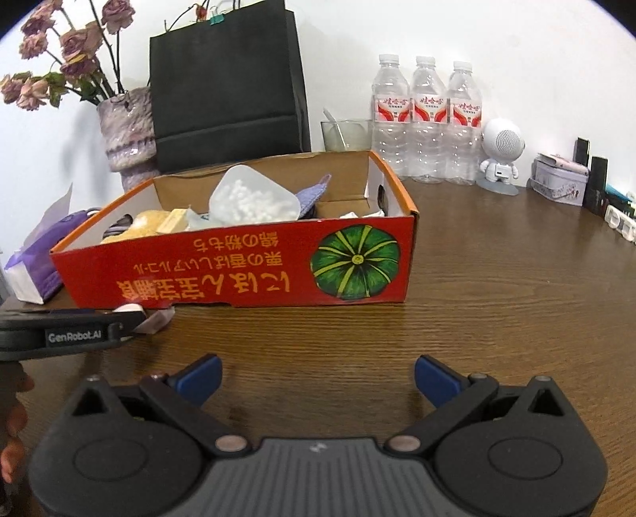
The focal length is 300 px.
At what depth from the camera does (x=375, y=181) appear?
1.093 ft

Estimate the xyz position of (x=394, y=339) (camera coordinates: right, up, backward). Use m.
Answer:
(0.051, -0.035, -0.191)

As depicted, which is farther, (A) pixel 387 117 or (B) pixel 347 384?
(A) pixel 387 117

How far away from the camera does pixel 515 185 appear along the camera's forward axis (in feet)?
1.58

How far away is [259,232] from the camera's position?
0.602 ft

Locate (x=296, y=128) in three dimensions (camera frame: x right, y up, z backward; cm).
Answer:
(-3.2, 23.0, -38.5)

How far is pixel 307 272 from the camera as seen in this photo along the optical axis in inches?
7.96

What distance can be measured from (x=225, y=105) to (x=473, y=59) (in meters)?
0.45

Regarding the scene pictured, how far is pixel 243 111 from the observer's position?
383 mm

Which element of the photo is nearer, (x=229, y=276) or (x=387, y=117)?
(x=229, y=276)

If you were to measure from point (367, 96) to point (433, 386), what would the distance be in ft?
1.67

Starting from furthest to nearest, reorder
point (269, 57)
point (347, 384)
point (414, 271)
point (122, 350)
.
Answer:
point (269, 57) > point (414, 271) > point (122, 350) > point (347, 384)

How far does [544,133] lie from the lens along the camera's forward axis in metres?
0.41

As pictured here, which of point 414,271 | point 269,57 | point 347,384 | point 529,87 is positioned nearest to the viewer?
point 347,384

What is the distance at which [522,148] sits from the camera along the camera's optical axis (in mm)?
384

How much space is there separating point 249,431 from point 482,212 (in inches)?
15.42

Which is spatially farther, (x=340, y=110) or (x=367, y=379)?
(x=340, y=110)

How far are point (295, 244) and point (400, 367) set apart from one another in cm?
10.2

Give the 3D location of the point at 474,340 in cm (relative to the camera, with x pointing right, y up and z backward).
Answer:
(10.7, -3.7, -18.2)

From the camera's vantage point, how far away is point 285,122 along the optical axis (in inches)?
15.04

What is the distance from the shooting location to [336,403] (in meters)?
0.15

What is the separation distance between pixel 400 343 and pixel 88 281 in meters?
0.28

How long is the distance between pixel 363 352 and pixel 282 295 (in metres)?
0.07
